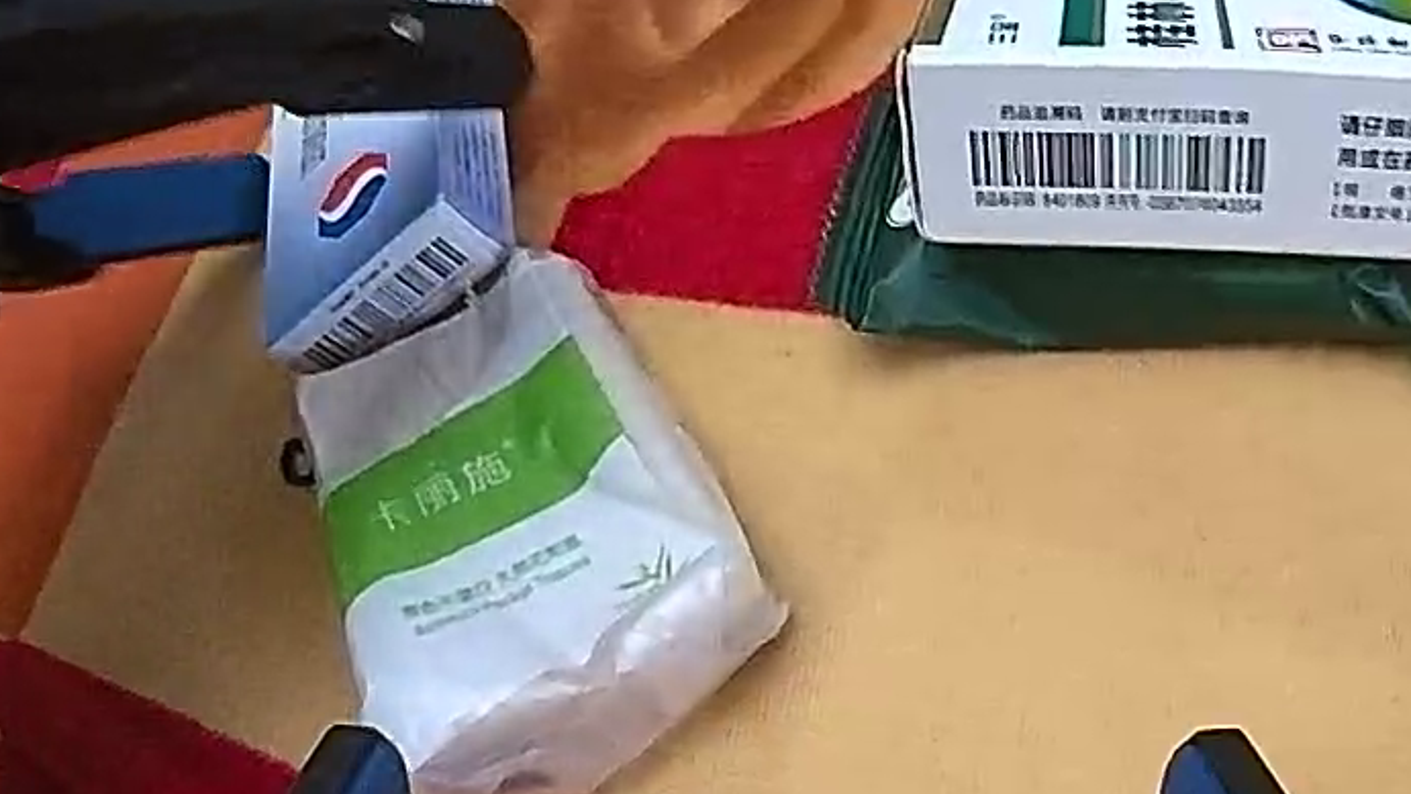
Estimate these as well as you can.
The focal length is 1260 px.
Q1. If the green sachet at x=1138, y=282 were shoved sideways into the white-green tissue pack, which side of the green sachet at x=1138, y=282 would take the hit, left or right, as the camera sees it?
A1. left

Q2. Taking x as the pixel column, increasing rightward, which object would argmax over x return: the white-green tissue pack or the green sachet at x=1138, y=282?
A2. the green sachet

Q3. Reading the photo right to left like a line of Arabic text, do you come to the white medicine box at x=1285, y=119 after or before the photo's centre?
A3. before

